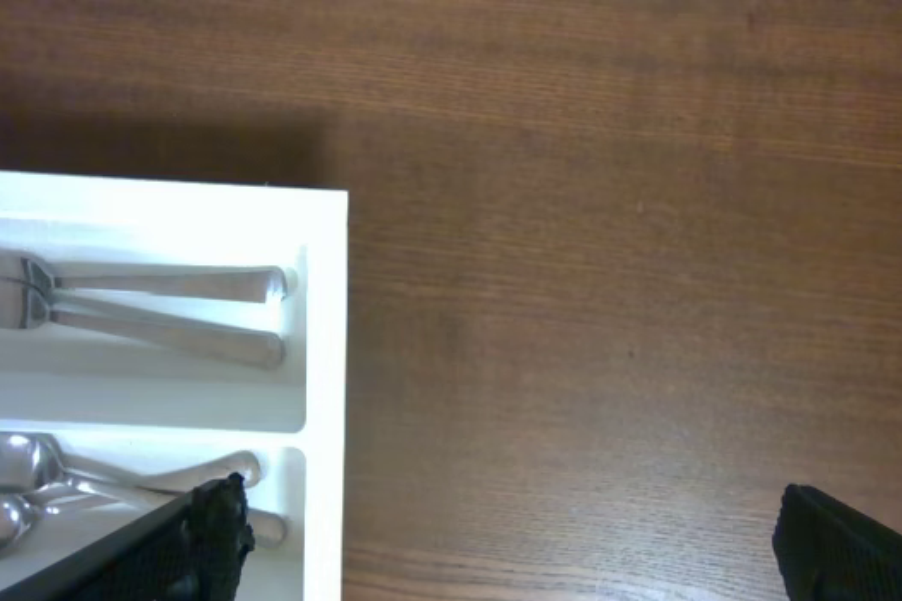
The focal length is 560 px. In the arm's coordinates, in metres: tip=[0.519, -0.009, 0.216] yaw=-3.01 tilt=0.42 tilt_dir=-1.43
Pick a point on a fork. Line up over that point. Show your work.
Fork: pixel (9, 305)
Spot straight below the gripper: (510, 366)
Error right in the image ≈ -0.275 m
Error up in the image ≈ 0.031 m
Image right, in the arm's axes = (cos(yaw), sin(yaw)) = (cos(-3.01), sin(-3.01)) = (-0.991, -0.131)
Image up, in the arm's axes = (-sin(yaw), cos(yaw)) = (0.131, -0.991)
Move = error right × image right + error up × image up = -0.275 × (-0.991, -0.131) + 0.031 × (0.131, -0.991) = (0.277, 0.005) m
Goal = tip + move = (0.519, -0.009) + (0.277, 0.005) = (0.796, -0.004) m
Distance to move = √(0.277² + 0.005²) = 0.277 m
Lined up to begin with (within 0.02 m)? 0.277 ≥ 0.02, so no
